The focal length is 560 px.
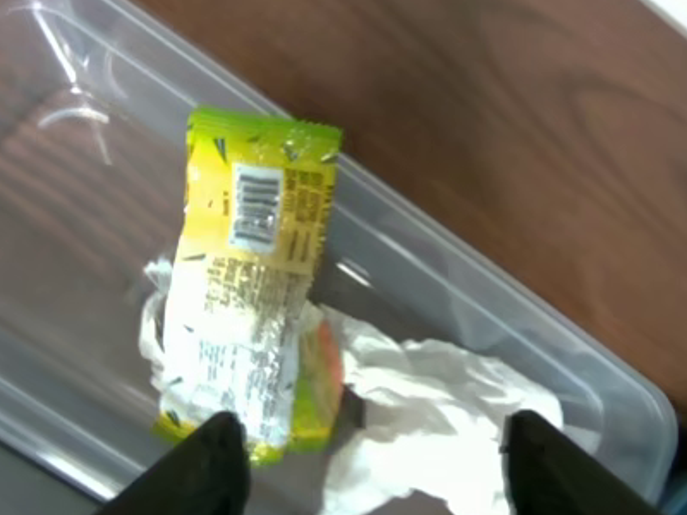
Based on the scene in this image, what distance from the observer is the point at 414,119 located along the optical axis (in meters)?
0.32

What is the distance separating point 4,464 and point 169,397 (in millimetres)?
93

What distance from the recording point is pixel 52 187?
26.9 centimetres

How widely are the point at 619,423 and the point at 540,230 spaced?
0.13 m

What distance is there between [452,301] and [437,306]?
0.75 inches

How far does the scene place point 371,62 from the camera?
0.32 m

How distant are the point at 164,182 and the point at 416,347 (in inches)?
5.87

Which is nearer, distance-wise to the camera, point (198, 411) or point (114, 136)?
point (198, 411)

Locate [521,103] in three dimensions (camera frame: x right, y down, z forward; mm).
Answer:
(112, -97, 342)

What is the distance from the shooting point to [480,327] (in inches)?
10.16

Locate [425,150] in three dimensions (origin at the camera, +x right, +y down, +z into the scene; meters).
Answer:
(0.048, -0.063, 0.321)

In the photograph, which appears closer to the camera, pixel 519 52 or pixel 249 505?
pixel 249 505

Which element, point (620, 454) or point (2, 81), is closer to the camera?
point (620, 454)

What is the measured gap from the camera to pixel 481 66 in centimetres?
34.0

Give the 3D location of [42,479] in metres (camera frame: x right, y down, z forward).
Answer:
(-0.131, 0.097, 0.250)

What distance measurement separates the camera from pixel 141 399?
0.26 m

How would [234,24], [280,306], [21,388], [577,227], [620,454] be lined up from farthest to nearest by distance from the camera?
[577,227], [234,24], [21,388], [620,454], [280,306]

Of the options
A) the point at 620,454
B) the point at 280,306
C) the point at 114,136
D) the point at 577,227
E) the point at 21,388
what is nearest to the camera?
the point at 280,306

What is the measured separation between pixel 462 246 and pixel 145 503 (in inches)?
6.41

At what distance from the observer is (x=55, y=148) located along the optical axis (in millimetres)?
272

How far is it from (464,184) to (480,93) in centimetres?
6.0

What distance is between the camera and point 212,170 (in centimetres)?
19.5

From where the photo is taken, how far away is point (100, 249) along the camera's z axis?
10.63 inches
